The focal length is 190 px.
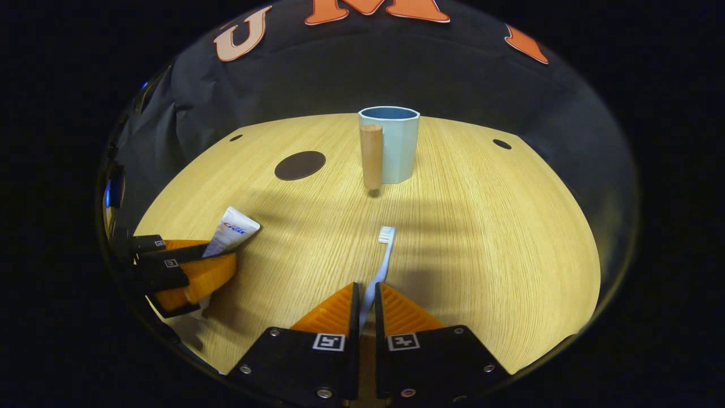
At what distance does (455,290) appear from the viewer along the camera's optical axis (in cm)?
13.8

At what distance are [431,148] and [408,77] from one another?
0.260 meters

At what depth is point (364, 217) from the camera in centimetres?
20.8

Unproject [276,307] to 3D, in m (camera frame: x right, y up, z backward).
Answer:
(-0.083, -0.106, -0.136)

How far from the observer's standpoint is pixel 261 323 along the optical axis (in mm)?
121

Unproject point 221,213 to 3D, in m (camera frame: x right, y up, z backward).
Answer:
(-0.231, -0.009, -0.230)

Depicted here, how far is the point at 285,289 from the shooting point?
0.150 m

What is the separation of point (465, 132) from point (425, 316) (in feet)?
1.495

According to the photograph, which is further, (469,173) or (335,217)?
(469,173)

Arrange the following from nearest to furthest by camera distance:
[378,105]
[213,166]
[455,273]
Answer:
1. [455,273]
2. [213,166]
3. [378,105]

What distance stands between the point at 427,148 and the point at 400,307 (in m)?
0.305

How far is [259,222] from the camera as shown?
0.698 ft

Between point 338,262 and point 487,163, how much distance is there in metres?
0.318

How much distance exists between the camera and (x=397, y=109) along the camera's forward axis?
21.3 cm

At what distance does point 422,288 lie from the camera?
14.5 cm

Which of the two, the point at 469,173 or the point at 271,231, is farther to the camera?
the point at 469,173

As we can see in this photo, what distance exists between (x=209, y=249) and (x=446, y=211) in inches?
10.82

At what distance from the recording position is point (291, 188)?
0.255 metres

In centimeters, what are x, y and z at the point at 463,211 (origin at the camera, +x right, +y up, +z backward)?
(12.3, -0.3, -20.3)

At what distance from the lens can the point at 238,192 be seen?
0.261m

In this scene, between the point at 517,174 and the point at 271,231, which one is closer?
the point at 271,231

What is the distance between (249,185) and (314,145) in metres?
0.158

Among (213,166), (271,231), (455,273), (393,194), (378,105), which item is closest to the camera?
(455,273)
